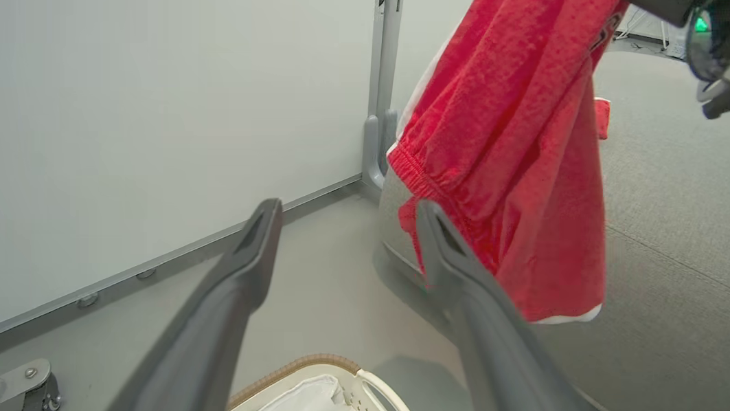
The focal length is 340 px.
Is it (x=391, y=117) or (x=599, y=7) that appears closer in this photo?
(x=599, y=7)

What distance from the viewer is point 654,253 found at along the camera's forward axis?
362 mm

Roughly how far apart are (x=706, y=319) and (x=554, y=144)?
32.2 centimetres

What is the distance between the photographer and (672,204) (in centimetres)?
38.3

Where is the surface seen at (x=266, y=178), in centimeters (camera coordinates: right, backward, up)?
(-20.9, -70.0, 5.9)

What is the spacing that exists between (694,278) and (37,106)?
0.783 m

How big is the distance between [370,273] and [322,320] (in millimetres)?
152

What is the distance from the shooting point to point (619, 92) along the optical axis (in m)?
0.648

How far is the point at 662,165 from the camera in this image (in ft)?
1.422

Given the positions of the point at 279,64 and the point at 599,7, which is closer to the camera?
the point at 599,7

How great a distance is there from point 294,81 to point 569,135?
1.822 feet

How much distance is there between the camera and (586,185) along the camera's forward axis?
195 mm

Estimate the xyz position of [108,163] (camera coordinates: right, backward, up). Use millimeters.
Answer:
(-396, -477, 65)

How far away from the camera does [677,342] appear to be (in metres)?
0.350

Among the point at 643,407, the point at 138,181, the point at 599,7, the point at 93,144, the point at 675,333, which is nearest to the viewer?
the point at 599,7

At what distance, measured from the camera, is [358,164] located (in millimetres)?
879

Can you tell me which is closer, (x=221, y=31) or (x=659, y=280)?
(x=659, y=280)

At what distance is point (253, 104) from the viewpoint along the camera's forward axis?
23.48 inches

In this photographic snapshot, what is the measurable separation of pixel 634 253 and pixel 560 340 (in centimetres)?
14.2

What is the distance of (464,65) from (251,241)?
16.1 centimetres

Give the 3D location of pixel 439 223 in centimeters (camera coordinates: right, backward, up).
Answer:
(2.1, -9.7, -0.5)

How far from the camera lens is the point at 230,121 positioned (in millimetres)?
583

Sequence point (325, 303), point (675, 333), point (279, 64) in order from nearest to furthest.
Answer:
point (675, 333), point (279, 64), point (325, 303)
